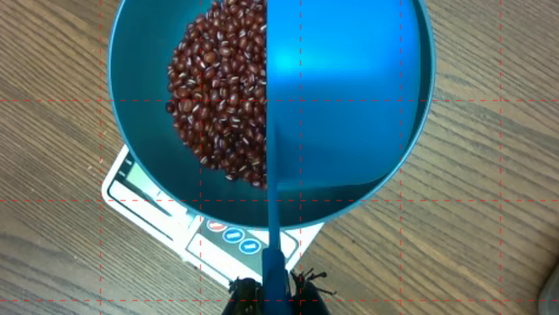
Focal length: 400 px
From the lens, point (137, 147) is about 21.2 centimetres away.
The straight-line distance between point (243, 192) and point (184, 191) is 4.1 centimetres.
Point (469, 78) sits 28.8 centimetres from the camera.
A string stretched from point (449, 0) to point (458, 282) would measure 21.1 centimetres.
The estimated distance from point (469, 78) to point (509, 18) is 5.3 centimetres.
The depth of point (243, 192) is 24.2 centimetres.
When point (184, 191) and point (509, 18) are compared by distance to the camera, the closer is point (184, 191).
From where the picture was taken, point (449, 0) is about 28.8 centimetres away.
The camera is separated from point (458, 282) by 29.3 centimetres.
